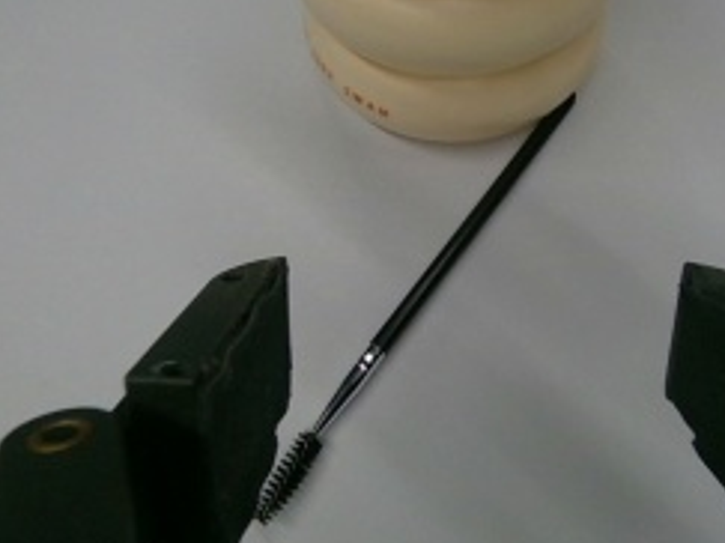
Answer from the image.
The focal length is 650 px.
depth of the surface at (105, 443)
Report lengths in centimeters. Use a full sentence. The surface at (105, 443) is at a depth of 6.7 centimeters.
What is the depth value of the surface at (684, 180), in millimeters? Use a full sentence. The distance from the camera to the surface at (684, 180) is 199 millimeters.
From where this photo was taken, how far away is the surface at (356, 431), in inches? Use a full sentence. The surface at (356, 431) sits 7.2 inches from the camera.
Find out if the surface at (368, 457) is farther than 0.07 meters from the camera yes
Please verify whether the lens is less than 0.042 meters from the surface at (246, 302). no
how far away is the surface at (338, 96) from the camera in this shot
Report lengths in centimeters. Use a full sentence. The estimated depth of the surface at (338, 96) from the camera is 23.0 centimeters.
